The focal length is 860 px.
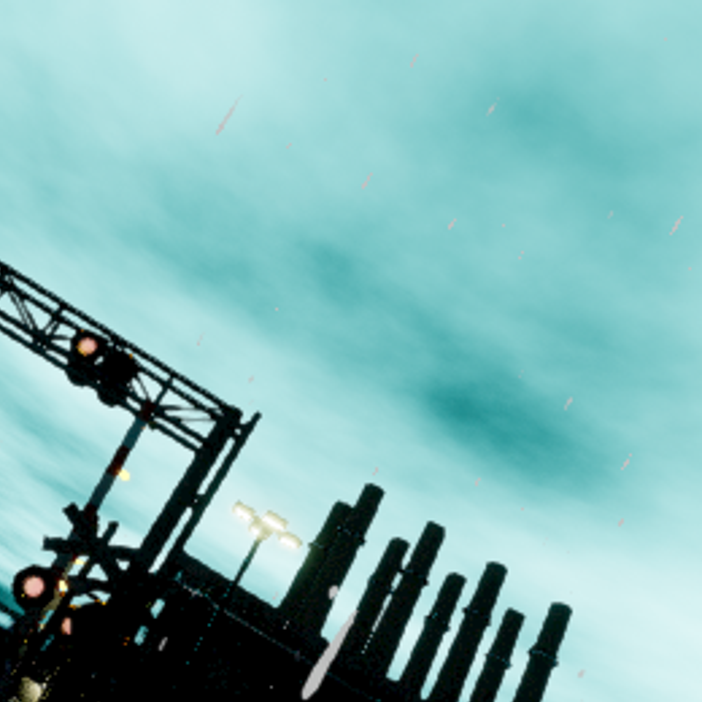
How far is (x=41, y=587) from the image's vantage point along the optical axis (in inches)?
568

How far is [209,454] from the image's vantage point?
18024mm

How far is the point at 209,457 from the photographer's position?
59.1 ft

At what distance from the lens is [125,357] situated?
1747 cm
